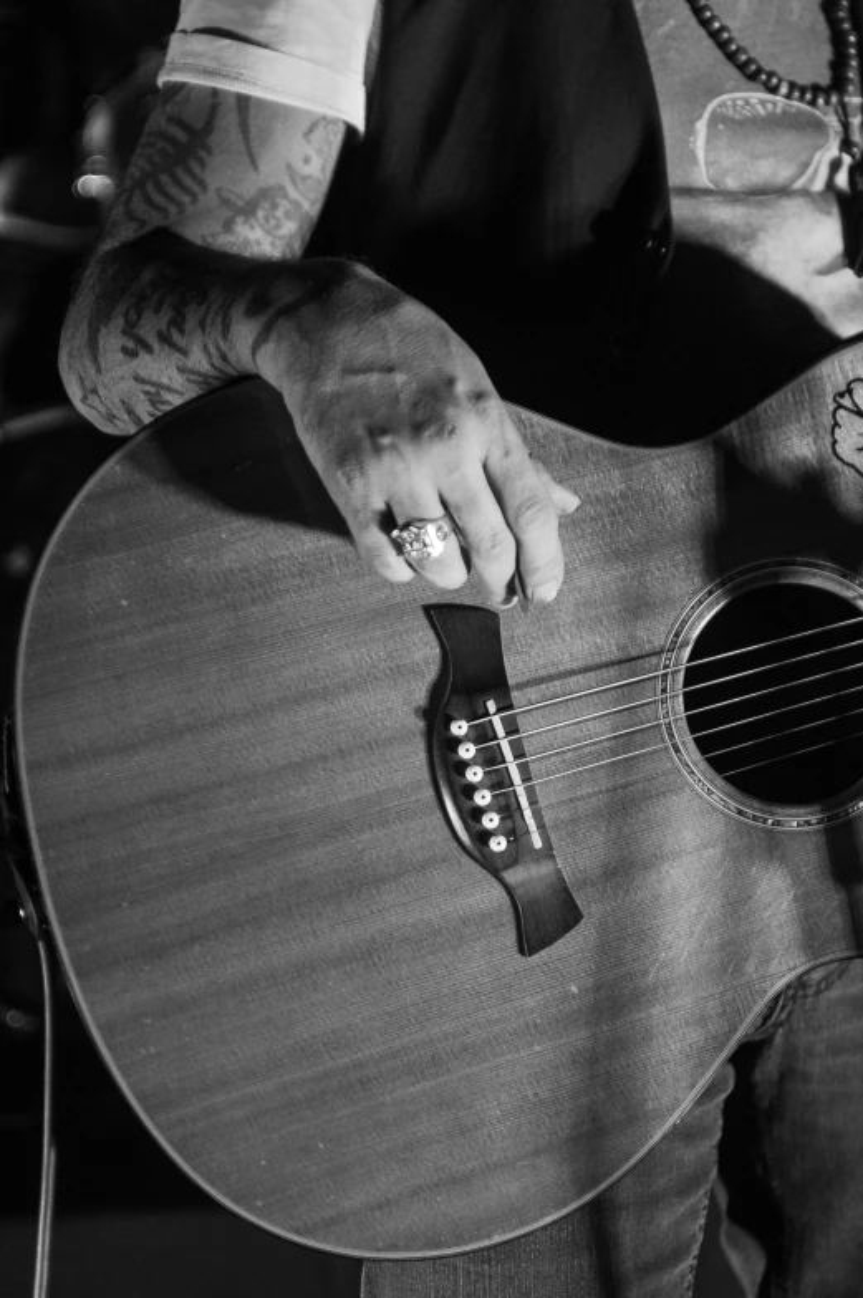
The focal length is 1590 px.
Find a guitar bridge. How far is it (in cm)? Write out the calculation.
Location: (492, 777)
Edge pixels: (443, 605), (542, 949)
Size in pixels = √((542 − 443)² + (949 − 605)²) = 358 px
Actual size ≈ 16.5 cm
Depth = focal length × actual size ÷ size in pixels = 1590 × 16.5 ÷ 358 = 73.3 cm
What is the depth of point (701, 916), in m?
0.760
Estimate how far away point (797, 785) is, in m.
0.850
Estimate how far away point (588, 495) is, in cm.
75.2
